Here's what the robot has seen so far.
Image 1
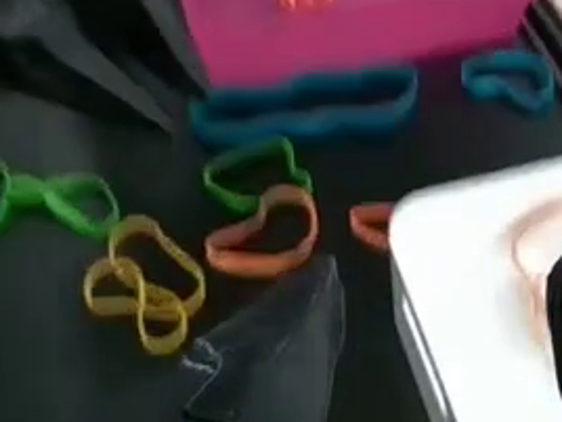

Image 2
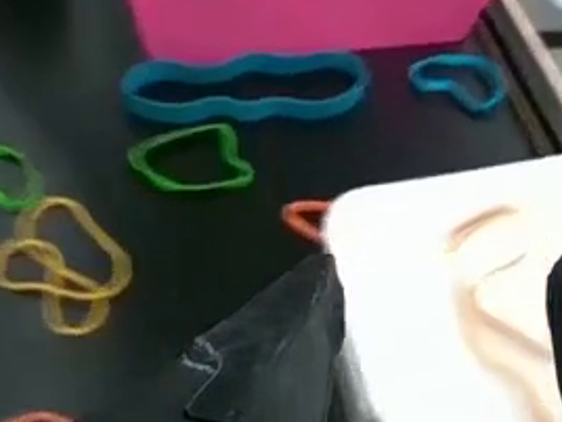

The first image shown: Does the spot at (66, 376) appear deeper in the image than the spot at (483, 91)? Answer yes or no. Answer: No
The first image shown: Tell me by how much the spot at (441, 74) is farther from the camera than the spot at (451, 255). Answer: Roughly 13.8 centimeters
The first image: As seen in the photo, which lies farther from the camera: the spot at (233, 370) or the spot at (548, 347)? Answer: The spot at (548, 347)
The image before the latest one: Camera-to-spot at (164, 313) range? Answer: Roughly 39.0 centimeters
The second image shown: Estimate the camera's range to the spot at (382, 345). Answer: Roughly 27.7 centimeters
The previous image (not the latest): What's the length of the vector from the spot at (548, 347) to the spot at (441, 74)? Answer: Roughly 21.8 centimeters
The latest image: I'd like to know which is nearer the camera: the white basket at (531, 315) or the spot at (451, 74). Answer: The white basket at (531, 315)
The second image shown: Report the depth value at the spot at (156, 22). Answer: Roughly 42.6 centimeters
